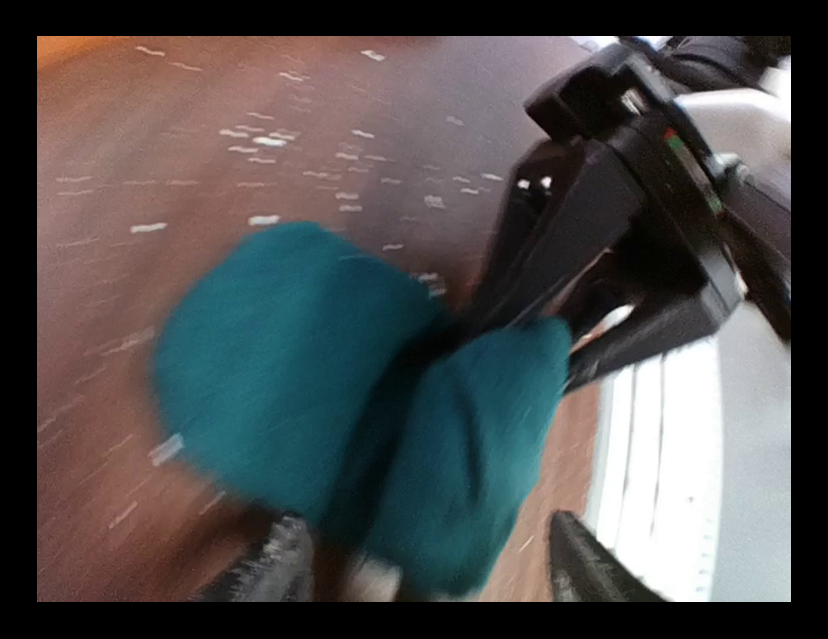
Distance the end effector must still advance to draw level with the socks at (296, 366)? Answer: 0.034 m
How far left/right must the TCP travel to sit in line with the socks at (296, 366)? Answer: left by 0.039 m
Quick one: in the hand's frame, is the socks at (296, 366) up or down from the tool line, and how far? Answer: up by 0.029 m
